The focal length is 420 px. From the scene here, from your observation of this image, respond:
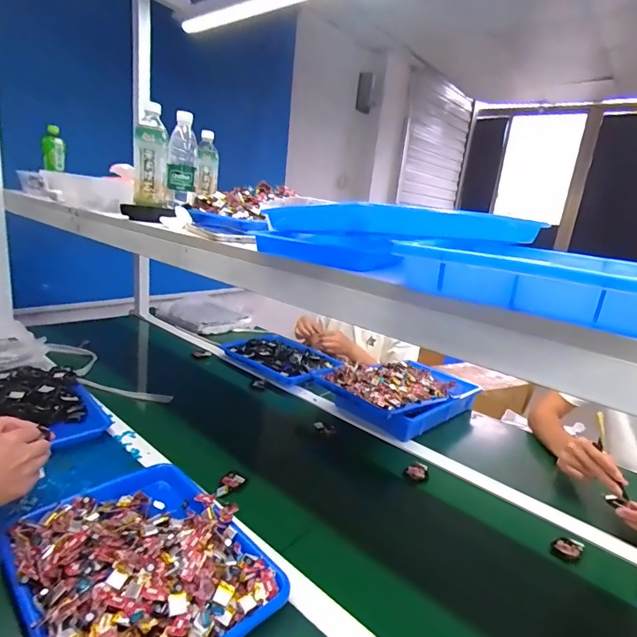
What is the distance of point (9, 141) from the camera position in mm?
1208

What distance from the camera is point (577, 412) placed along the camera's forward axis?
1.549 metres

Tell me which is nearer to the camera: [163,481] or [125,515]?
[125,515]

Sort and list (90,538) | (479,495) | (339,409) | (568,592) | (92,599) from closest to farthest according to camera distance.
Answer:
(92,599)
(90,538)
(568,592)
(479,495)
(339,409)

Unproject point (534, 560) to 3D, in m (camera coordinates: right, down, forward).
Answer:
(0.355, 0.397, 0.694)

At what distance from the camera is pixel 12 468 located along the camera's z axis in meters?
0.522

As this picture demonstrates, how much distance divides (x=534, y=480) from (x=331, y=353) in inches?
23.94

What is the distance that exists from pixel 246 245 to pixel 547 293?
421mm

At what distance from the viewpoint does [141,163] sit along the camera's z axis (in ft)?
2.606

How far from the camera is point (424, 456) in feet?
2.799

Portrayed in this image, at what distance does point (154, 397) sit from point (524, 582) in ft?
2.659

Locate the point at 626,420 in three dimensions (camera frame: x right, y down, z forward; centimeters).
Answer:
(68.2, 22.5, 93.5)

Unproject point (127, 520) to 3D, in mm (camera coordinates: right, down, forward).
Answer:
(-262, 277, 581)

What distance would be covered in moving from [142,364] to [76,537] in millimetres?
1151

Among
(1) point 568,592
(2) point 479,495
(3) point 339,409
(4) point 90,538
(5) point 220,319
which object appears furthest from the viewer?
(5) point 220,319

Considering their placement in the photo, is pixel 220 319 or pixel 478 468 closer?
pixel 478 468

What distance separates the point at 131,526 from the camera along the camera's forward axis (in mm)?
564

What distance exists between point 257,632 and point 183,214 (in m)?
0.606

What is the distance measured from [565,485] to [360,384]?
0.450m

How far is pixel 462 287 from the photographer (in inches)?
14.41

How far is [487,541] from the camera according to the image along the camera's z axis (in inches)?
28.65

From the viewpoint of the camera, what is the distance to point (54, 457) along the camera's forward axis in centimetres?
71.8

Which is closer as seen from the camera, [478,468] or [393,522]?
[393,522]
